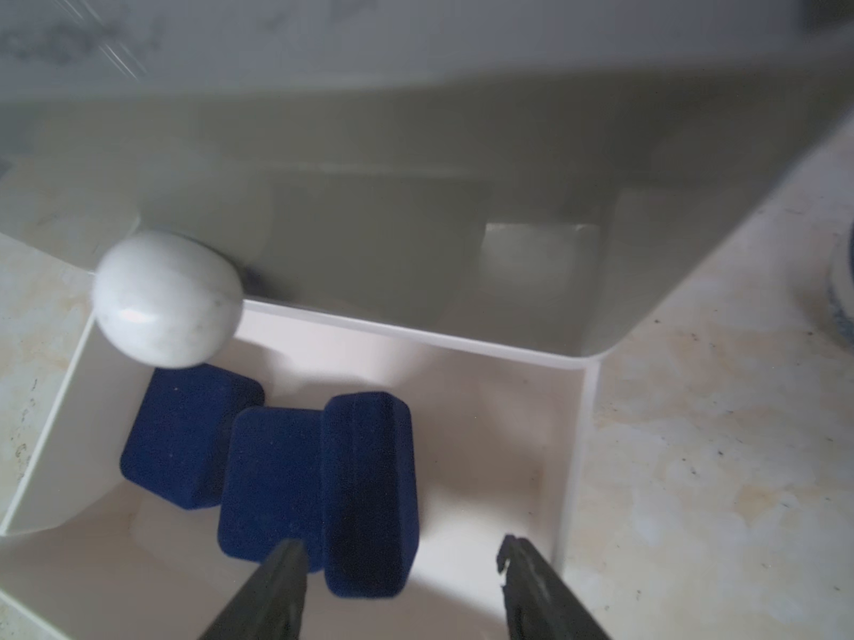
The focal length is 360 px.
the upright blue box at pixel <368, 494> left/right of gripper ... left
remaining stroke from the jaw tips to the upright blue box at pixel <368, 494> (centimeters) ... 2.7
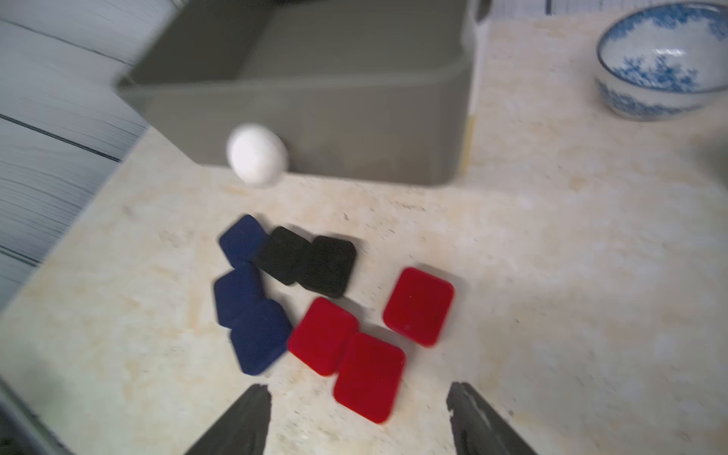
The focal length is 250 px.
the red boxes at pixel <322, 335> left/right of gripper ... left
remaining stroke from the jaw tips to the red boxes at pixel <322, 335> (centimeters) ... 11.4
